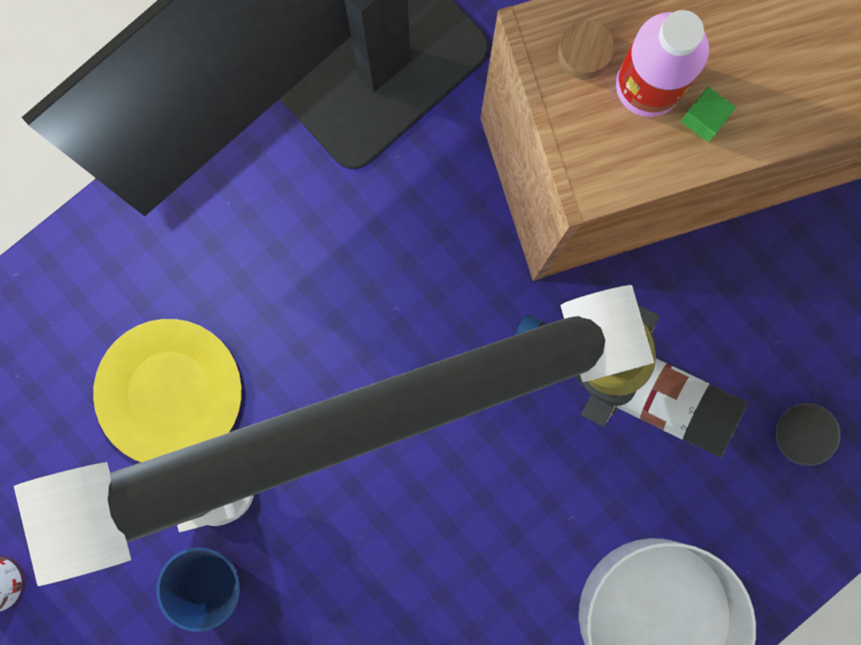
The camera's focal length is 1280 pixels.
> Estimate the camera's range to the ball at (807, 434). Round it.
134 centimetres.
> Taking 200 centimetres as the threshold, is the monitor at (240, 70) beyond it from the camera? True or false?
False.
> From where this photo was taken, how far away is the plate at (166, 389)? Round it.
140 centimetres.
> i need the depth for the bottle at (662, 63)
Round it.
95 centimetres.
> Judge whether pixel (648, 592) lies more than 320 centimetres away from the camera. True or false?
False.
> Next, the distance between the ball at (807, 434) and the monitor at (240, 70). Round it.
69 centimetres.
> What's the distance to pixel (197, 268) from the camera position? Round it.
142 centimetres.
